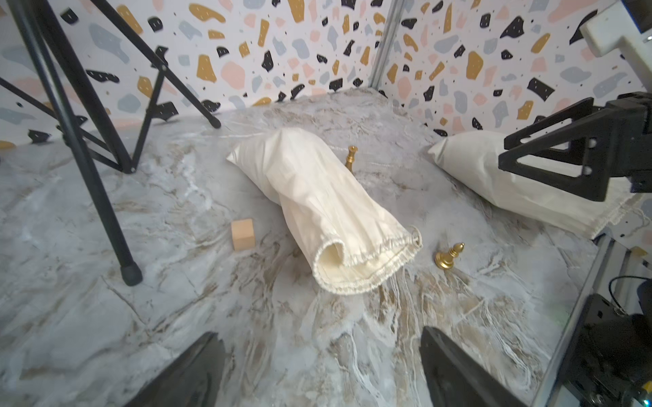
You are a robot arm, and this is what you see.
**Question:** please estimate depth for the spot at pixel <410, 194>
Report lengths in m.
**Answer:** Roughly 0.479m from the viewpoint.

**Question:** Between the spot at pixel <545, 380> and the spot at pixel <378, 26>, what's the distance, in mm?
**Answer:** 838mm or so.

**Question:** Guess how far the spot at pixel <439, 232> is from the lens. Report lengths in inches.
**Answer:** It's roughly 16.9in from the lens.

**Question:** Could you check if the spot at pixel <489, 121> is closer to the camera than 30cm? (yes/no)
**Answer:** no

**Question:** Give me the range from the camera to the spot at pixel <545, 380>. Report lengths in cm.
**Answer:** It's about 30.2cm away.

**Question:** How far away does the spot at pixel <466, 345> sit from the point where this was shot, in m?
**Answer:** Roughly 0.311m from the viewpoint.

